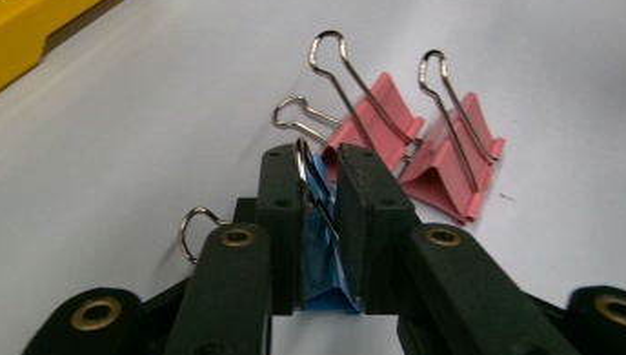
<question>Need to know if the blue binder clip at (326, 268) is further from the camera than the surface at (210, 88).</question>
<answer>no</answer>
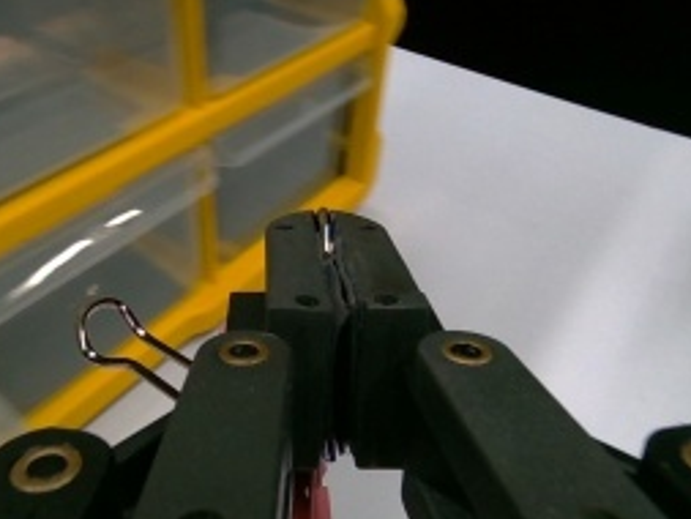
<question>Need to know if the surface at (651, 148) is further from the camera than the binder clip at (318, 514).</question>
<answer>yes</answer>
